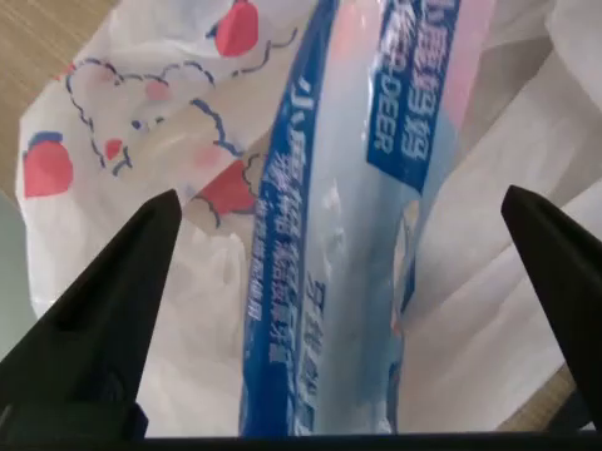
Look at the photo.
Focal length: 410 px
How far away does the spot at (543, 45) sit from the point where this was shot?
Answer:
Looks like 0.205 m.
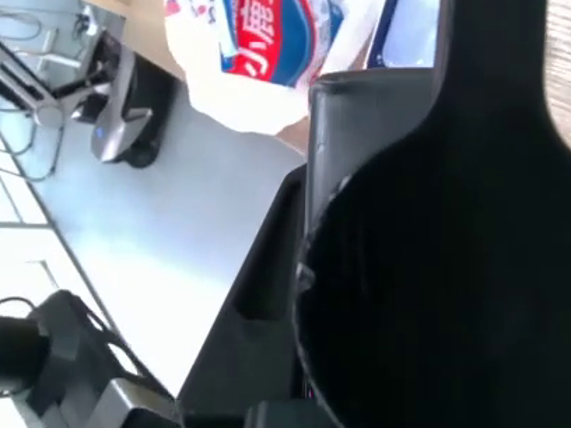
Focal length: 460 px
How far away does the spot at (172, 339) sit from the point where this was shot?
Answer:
Looks like 1.953 m.
